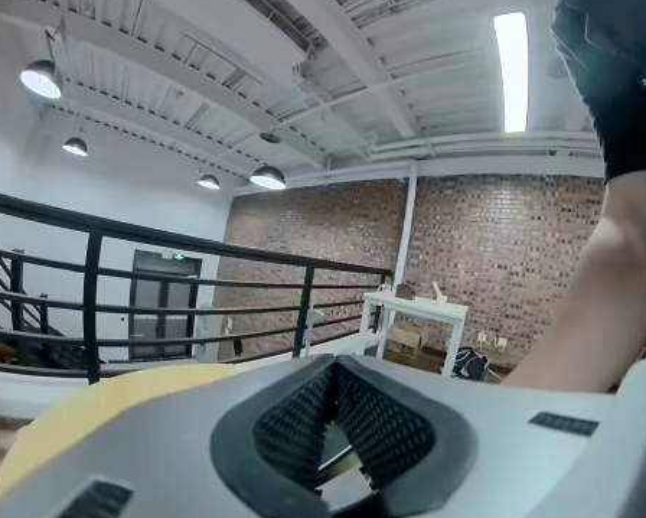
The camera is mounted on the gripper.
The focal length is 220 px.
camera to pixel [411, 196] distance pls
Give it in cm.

418.2

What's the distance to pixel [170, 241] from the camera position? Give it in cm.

140.3

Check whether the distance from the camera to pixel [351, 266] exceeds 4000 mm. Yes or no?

no

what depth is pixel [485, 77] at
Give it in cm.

204.3

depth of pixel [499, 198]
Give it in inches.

126.4

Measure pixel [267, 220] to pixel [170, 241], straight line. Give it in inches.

239.1

